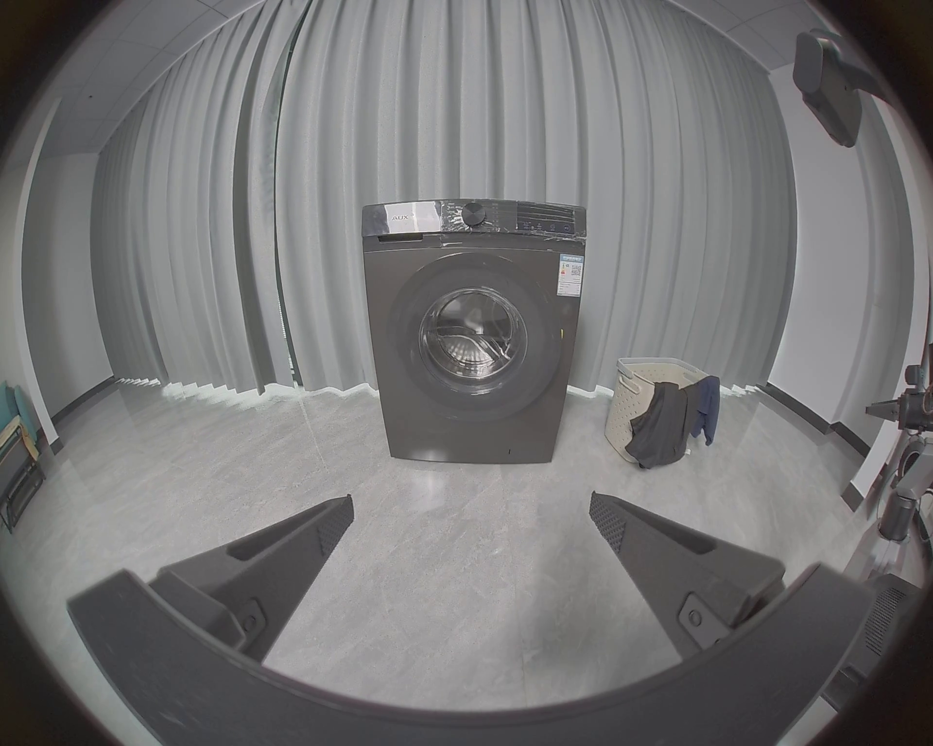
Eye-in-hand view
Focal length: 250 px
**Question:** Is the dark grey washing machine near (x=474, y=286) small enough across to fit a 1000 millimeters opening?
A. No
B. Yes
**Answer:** B.

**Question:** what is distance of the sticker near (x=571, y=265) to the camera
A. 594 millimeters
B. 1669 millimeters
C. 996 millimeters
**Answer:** A.

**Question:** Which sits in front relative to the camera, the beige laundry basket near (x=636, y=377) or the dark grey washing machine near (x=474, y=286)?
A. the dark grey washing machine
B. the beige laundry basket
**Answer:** A.

